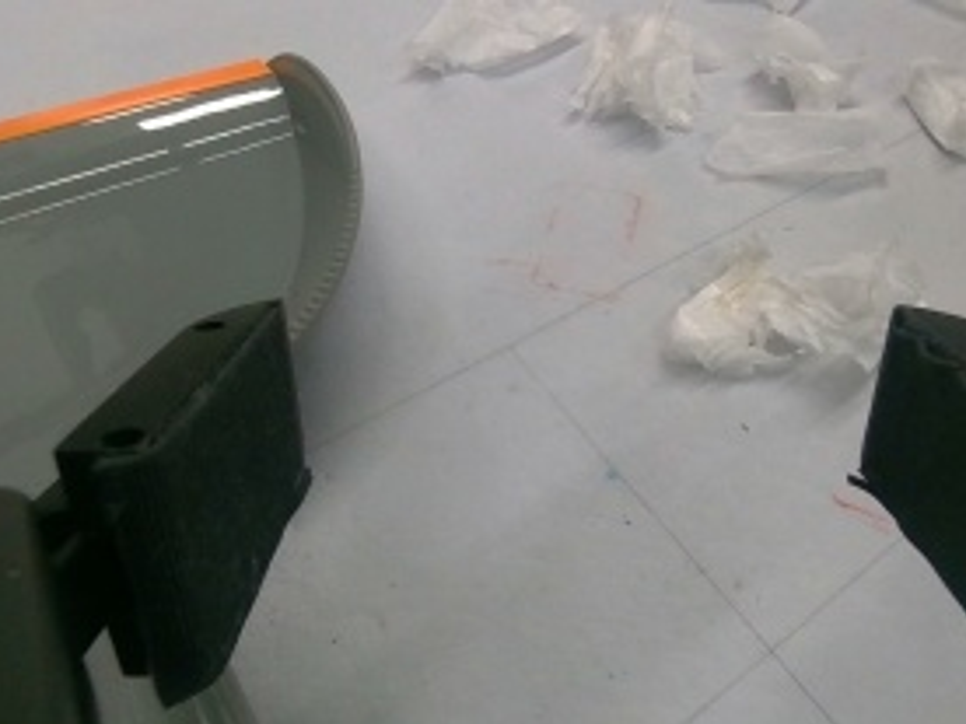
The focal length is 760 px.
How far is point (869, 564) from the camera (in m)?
0.166
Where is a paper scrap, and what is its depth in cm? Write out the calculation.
Pixel: (481, 36)
Edges: (414, 36), (572, 36)
Apparent size = 572 - 414 = 158 px
Actual size ≈ 5.4 cm
Distance = focal length · actual size / apparent size = 760 · 5.4 / 158 = 26.0 cm
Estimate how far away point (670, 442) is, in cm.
18.0
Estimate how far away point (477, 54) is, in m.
0.253
